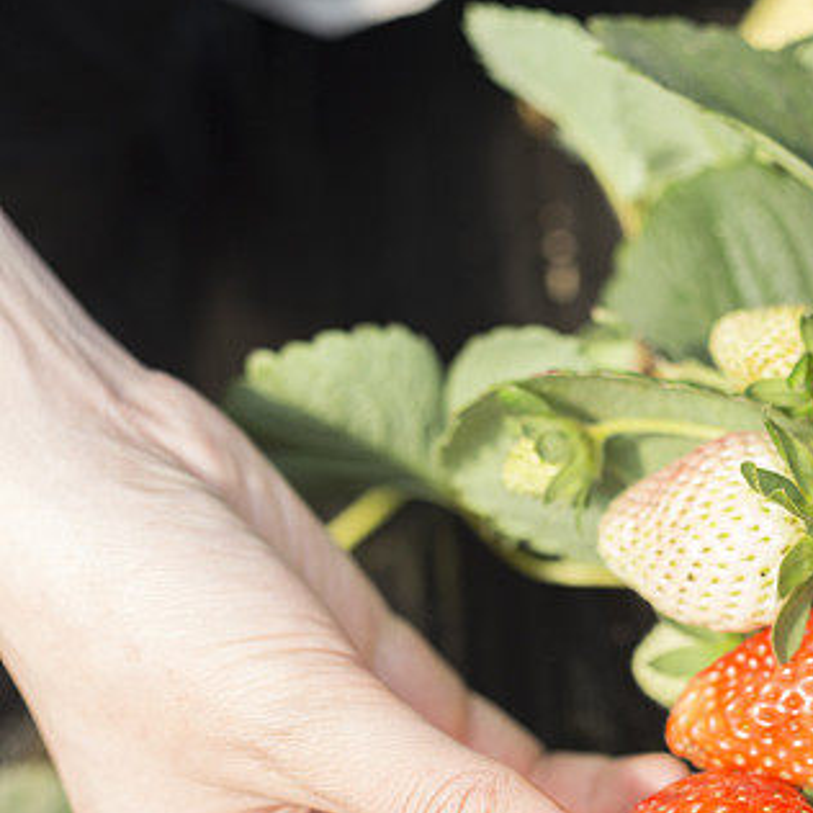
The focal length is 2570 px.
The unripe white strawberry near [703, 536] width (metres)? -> A grasp on the unripe white strawberry near [703, 536] requires a jaw opening of about 0.029 m.
